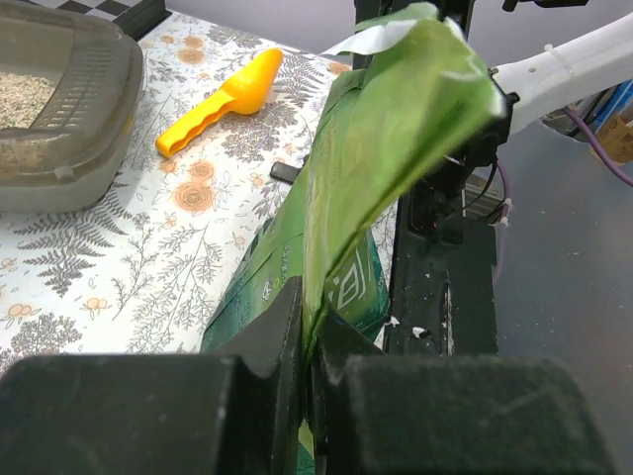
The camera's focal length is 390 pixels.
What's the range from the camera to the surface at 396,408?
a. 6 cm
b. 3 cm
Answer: b.
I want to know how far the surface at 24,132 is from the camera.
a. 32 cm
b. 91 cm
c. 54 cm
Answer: a.
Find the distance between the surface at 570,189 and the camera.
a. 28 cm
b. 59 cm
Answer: b.
